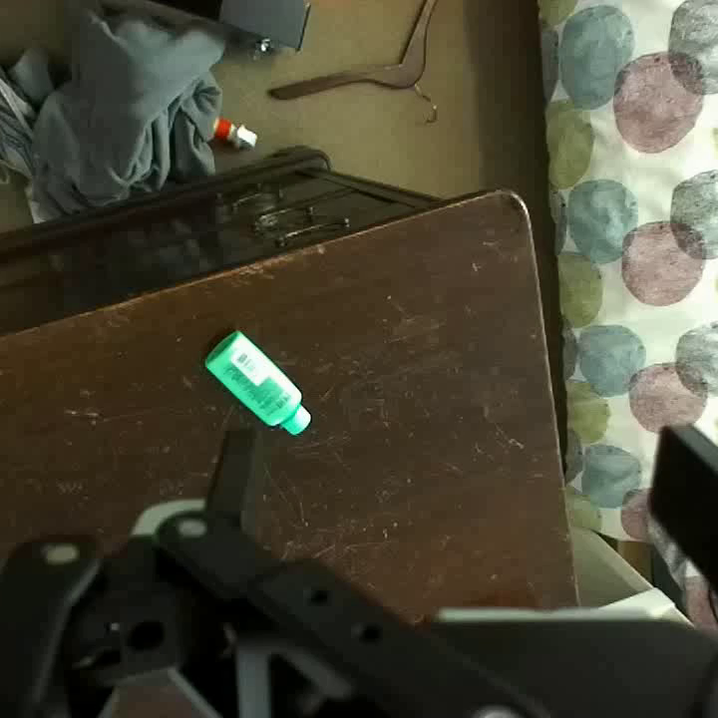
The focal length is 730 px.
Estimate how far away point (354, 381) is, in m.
0.626
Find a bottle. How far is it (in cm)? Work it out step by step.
Pixel: (236, 362)
Opposite edges: (218, 344), (305, 428)
Span in pixels = sqrt((305 - 218)**2 + (428 - 344)**2) = 121 px
Actual span ~ 10.2 cm
Distance from the camera = focal length * actual span / span in pixels = 730 * 10.2 / 121 = 61.5 cm
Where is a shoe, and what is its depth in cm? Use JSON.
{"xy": [2, 148], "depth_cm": 117.1}
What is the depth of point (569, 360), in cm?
134.2
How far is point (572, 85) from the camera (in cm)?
119.0
